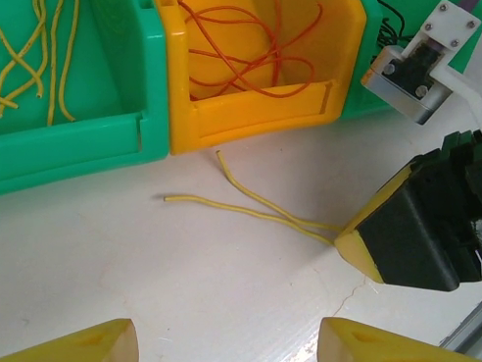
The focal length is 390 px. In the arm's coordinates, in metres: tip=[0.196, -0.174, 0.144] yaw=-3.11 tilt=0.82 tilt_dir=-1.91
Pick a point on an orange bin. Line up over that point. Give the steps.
Orange bin: pixel (250, 118)
Spot straight below the gripper: (141, 326)
Offset right in the image ≈ 0.051 m
Offset up in the image ≈ 0.113 m
Image right, in the arm's axes = (cos(yaw), sin(yaw)) = (cos(-3.11), sin(-3.11)) = (-1.000, -0.032)
Image up, in the arm's axes = (-sin(yaw), cos(yaw)) = (0.032, -1.000)
Move = offset right · image right + offset up · image up = 0.051 · (-1.000, -0.032) + 0.113 · (0.032, -1.000) = (-0.047, -0.115) m
Goal = tip + move = (0.196, -0.174) + (-0.047, -0.115) = (0.149, -0.289) m
Length of the move = √((-0.047)² + (-0.115)²) = 0.124 m
Lined up to begin with (within 0.02 m)? 0.124 ≥ 0.02, so no
